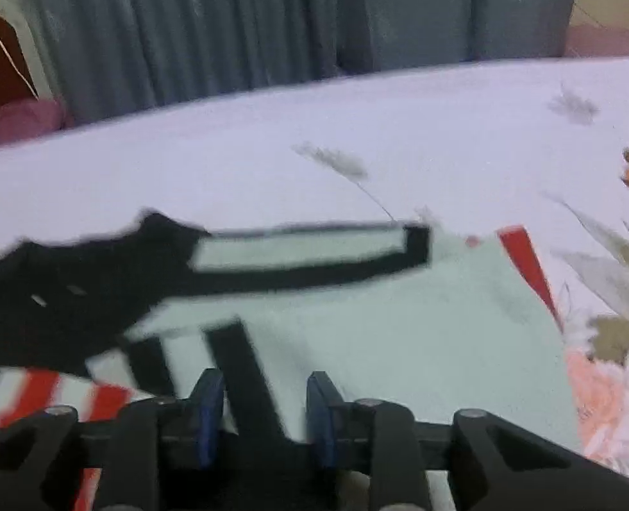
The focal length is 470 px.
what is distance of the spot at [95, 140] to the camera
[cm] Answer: about 39.1 cm
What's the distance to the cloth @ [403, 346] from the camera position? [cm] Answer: about 19.4 cm
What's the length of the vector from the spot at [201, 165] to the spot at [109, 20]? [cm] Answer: about 120.5 cm
